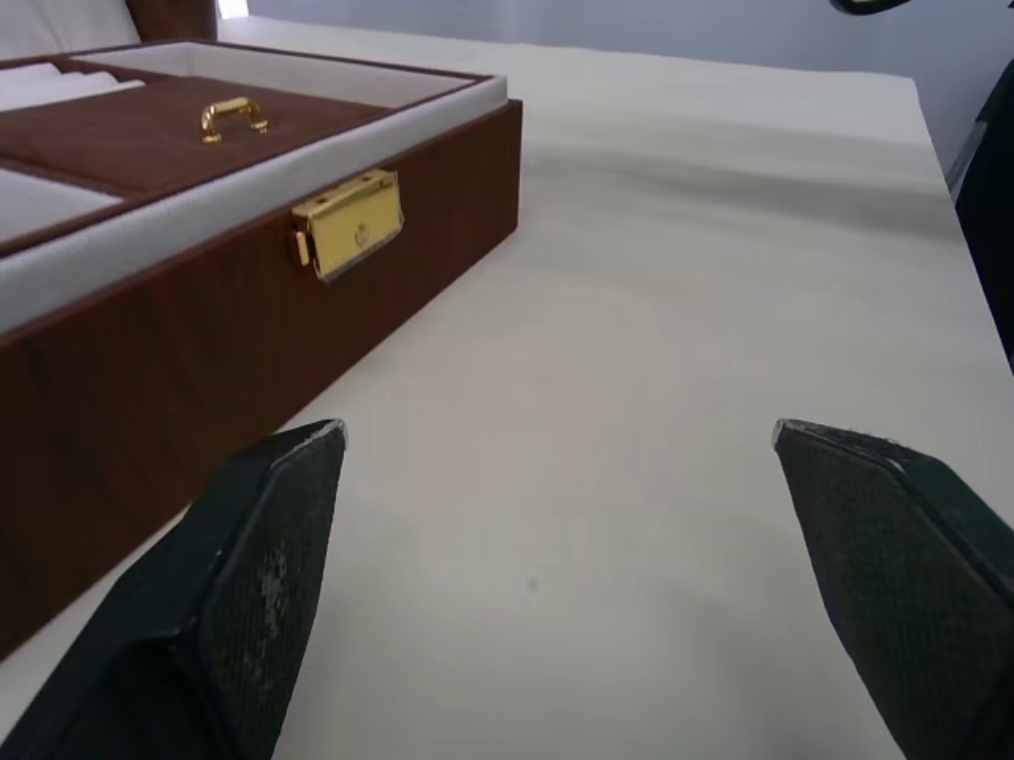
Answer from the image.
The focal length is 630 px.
The gold knob has a depth from the camera of 15.2 cm.
The gold clasp measures 1.8 cm across.
Seen from the camera, the gold clasp lies at a depth of 15.1 cm.
The actual distance between the gold clasp and the gold knob is close to 4.1 cm.
